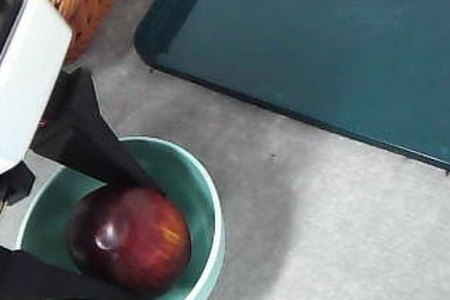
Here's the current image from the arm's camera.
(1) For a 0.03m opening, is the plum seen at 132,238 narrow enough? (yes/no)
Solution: No
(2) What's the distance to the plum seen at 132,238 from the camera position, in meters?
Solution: 0.317m
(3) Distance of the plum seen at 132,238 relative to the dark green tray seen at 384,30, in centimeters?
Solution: 21.5cm
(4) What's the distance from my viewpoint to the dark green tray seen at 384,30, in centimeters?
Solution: 40.7cm
